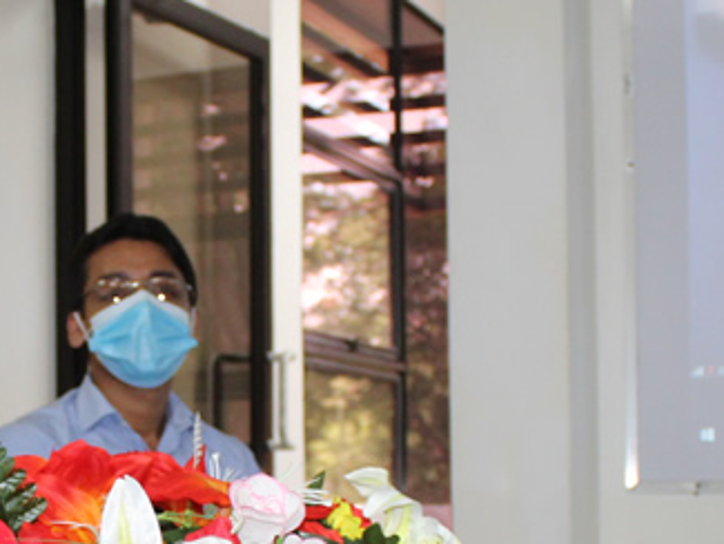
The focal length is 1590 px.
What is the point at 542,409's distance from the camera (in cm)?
340

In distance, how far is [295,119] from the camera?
16.9 ft

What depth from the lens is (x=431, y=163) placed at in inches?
357

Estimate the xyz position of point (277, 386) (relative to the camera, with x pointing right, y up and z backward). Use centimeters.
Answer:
(-25, -34, -473)

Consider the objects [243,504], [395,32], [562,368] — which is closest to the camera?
[243,504]

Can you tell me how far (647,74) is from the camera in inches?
144

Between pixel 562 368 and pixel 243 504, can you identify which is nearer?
pixel 243 504

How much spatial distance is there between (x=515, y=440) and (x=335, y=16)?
338cm

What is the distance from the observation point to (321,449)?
6.49 metres

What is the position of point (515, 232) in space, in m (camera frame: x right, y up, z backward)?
(0.31, 0.08, -3.44)

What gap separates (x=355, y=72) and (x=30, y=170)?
114 inches

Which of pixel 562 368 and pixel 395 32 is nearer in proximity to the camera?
pixel 562 368

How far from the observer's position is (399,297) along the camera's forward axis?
22.6 feet

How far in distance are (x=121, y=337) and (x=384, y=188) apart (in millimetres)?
4329

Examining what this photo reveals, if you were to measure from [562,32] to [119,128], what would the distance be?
1.24m

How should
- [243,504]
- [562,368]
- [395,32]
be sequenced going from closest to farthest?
1. [243,504]
2. [562,368]
3. [395,32]

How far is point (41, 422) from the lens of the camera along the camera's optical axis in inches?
102

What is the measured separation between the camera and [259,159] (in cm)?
486

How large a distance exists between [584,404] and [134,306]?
48.9 inches

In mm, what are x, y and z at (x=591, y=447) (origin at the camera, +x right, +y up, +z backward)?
(492, -384, -3551)

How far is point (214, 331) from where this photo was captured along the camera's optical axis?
15.7 feet

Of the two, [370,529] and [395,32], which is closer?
[370,529]

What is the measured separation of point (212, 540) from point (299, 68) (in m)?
4.46
